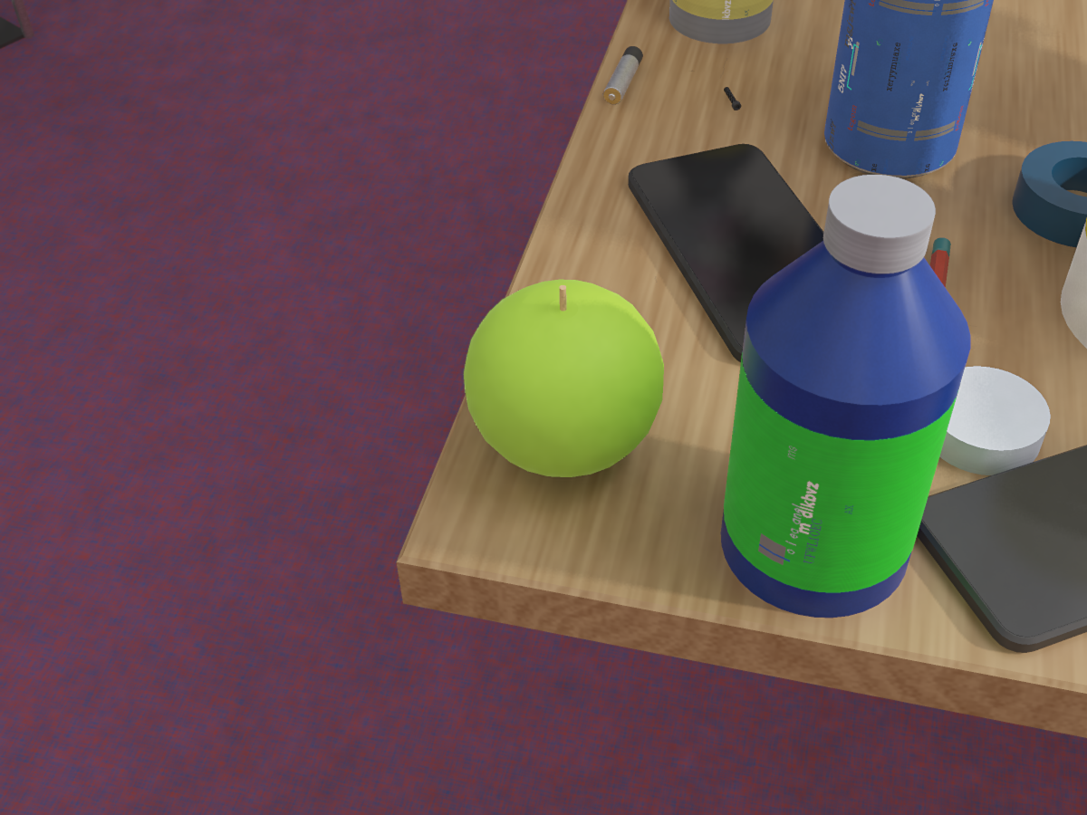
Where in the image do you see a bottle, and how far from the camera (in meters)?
[842, 407], 0.388 meters

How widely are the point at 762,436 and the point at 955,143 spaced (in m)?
0.292

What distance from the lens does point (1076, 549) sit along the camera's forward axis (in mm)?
471

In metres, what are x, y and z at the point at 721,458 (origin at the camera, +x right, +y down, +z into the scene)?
(0.070, 0.020, 0.516)

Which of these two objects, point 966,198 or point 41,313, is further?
point 41,313

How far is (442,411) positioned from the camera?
148.6 cm

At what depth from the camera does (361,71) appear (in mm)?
2000

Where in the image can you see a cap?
(995, 422)

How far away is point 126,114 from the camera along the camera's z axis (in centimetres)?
192.9

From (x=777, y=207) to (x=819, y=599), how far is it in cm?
22.8

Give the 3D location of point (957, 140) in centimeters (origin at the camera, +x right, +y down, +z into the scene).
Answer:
(20.2, -13.0, 64.0)

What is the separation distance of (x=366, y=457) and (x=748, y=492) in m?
1.031

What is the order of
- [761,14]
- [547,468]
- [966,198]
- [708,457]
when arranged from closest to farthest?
[547,468]
[708,457]
[966,198]
[761,14]

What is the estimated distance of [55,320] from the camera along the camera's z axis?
1.610 meters

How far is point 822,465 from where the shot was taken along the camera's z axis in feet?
1.339

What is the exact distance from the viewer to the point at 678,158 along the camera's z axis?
64.6 centimetres

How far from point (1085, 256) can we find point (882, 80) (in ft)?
0.417

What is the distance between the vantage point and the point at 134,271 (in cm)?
167.3

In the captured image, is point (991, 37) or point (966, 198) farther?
point (991, 37)
